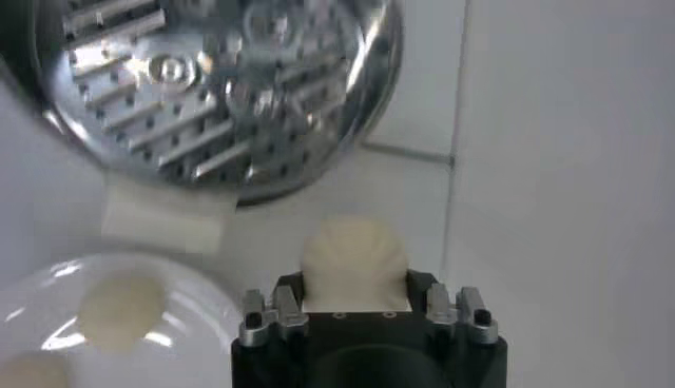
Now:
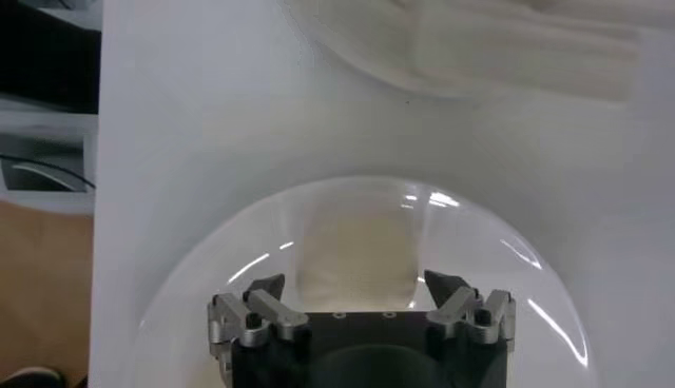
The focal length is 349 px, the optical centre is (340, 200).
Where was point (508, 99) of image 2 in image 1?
[242, 212]
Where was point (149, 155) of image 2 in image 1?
out of view
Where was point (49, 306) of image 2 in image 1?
out of view
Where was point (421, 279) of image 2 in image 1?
[166, 314]
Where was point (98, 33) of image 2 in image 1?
out of view
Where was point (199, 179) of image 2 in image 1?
[26, 238]
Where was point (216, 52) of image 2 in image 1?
[57, 160]
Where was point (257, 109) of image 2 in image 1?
[79, 199]
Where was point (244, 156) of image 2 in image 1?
[63, 227]
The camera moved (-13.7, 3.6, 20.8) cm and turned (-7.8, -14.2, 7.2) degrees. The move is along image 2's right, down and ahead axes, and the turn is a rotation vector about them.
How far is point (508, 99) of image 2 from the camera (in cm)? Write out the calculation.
In image 1: (242, 212)
Lens distortion: small
Corrected for the turn = (242, 212) rotated by (7.8, 14.2, -7.2) degrees = (330, 171)
Shift in x = 330 - 508 = -178 px
Pixels from centre = 330 - 340 = -10 px
Depth = (focal length * move right - pixels from centre * move ahead) / shift = (349 * (-13.7) - (-10) * 20.8) / (-178) = (-4781.3 - (-208)) / (-178) = -4573.3 / (-178) = 25.7 cm
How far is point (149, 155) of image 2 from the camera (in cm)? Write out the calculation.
In image 1: out of view, so can't triangulate
Depth by eye: about 24.2 cm
